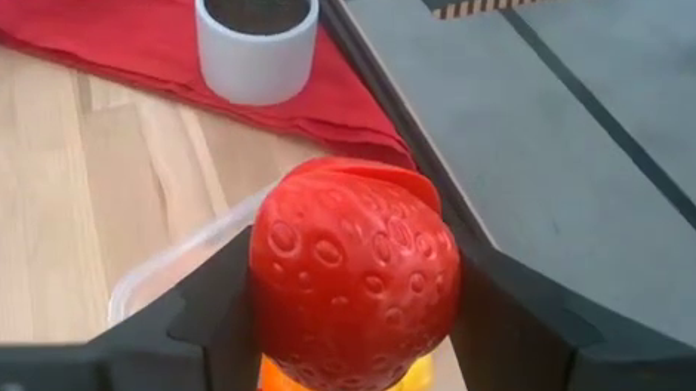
Please tell me the depth of the surface at [556, 51] as seen from the camera. Roughly is fine. Use a full sentence.
Answer:
The range from the camera to the surface at [556, 51] is 1865 millimeters.
What's the z-distance of the surface at [141, 125] from the camera? Roughly is fine. Use a full sentence.
Answer:
The camera is separated from the surface at [141, 125] by 379 millimeters.
Pick the nearer of the surface at [160, 184] and the surface at [76, 301]. Use a full sentence.
Answer:
Weighing the surface at [160, 184] against the surface at [76, 301] for camera distance, the nearer is the surface at [76, 301].
Let me know whether the surface at [483, 390] is farther from the camera than 200 millimeters.
Answer:
no
Is it the surface at [519, 64] or the surface at [225, 308] that's closer to the camera? Use a full sentence.
Answer:
From the camera's viewpoint, the closer of the surface at [519, 64] and the surface at [225, 308] is the surface at [225, 308].
Say how far the surface at [76, 301] is from the surface at [483, 390]. Roughly is fine. Use a full sentence.
Answer:
Measured in 3D, the distance from the surface at [76, 301] to the surface at [483, 390] is 297 millimeters.
